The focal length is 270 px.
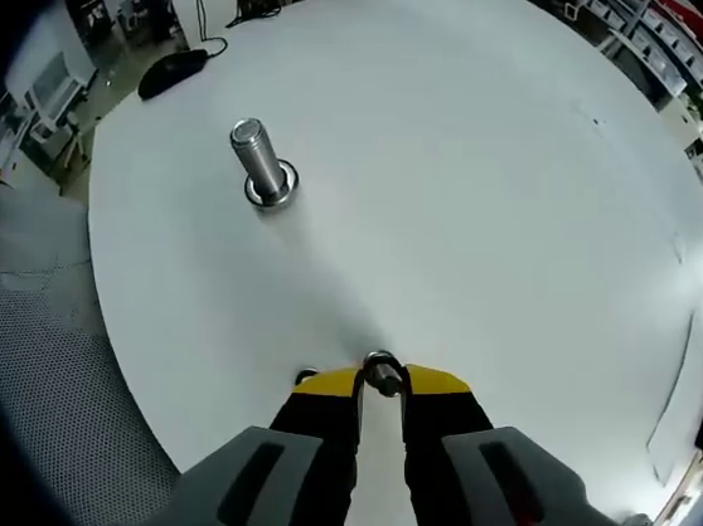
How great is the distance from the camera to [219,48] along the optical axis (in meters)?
0.251

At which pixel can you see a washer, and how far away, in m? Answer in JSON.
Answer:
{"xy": [381, 369], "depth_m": 0.117}

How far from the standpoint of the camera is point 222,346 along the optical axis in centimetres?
14.8

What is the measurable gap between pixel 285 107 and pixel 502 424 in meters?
0.300

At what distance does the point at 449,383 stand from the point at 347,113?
20.6cm

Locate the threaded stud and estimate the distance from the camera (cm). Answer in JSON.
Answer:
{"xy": [258, 161], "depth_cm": 12.8}

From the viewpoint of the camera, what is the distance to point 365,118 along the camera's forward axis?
0.195m

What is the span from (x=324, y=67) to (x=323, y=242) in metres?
0.197

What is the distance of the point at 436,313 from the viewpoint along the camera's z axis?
15.2 centimetres

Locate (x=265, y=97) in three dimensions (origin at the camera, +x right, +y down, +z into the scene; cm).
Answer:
(-8.5, -15.6, 20.8)

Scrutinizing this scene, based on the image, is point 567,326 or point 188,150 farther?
point 188,150

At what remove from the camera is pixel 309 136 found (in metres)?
0.191

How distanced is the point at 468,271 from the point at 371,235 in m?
0.066

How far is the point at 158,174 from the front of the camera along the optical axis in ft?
0.617

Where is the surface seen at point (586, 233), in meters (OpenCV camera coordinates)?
(0.206, -0.023, 0.165)

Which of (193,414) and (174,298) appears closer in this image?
(193,414)

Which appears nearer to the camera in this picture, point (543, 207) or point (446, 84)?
point (543, 207)

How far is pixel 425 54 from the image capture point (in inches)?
9.01

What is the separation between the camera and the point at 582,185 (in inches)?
7.02

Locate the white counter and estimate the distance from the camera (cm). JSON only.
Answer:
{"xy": [481, 176], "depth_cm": 17.8}
